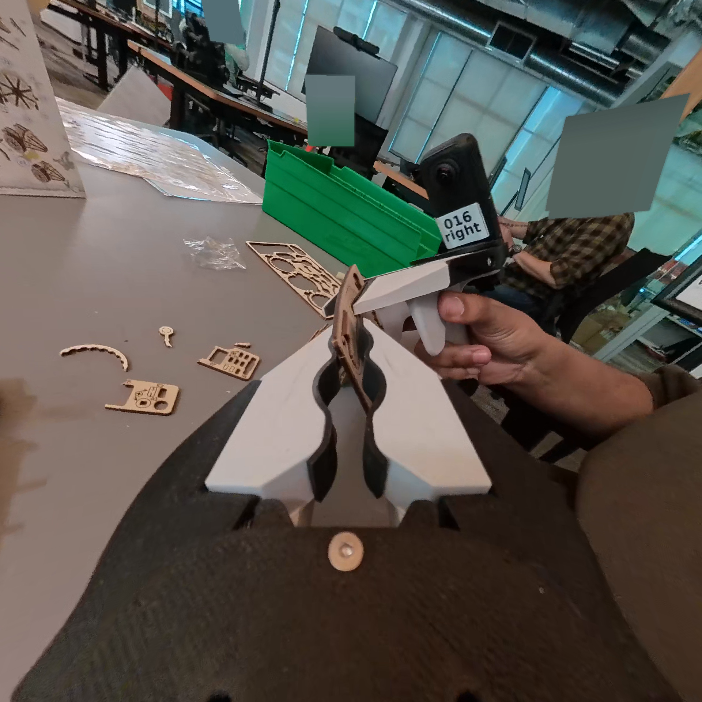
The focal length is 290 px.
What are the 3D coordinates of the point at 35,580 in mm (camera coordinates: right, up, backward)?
(-119, -86, -111)

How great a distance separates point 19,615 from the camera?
104 mm

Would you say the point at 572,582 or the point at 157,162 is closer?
the point at 572,582

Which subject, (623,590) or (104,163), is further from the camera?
(104,163)

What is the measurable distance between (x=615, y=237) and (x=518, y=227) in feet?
2.083

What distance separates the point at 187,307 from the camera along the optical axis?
254 mm

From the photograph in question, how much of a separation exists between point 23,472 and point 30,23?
38.1 centimetres

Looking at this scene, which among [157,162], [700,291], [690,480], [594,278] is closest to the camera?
[690,480]

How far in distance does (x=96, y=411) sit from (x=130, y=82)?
2.804 metres

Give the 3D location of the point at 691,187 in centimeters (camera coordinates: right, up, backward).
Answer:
(508.6, 244.9, -439.8)

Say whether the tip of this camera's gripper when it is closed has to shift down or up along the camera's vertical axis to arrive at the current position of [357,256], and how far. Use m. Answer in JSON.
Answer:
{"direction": "up", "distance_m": 0.135}

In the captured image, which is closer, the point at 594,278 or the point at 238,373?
the point at 238,373

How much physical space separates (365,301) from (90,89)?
4.799 metres

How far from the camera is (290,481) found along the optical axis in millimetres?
66

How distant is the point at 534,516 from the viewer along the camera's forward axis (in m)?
0.059

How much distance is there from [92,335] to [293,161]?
0.374m

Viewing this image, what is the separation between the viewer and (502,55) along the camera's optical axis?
15.130 ft

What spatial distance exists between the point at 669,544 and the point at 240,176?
0.755 meters

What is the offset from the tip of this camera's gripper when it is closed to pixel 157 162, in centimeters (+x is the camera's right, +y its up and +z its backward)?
(-30.7, 28.4, -31.5)

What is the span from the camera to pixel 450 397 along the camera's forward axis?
0.089 meters

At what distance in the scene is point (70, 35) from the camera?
13.094ft

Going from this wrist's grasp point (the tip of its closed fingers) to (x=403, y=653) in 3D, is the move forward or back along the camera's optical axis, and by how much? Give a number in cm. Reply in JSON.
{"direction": "back", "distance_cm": 11.3}

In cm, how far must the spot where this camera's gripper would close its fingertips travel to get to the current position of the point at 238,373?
11.3

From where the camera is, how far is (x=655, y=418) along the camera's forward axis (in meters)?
0.226

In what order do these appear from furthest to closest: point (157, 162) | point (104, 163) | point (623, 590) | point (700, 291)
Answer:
1. point (700, 291)
2. point (157, 162)
3. point (104, 163)
4. point (623, 590)

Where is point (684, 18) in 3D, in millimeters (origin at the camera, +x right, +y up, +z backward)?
(2723, 2714, -2407)

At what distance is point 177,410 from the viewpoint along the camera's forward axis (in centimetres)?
18.3
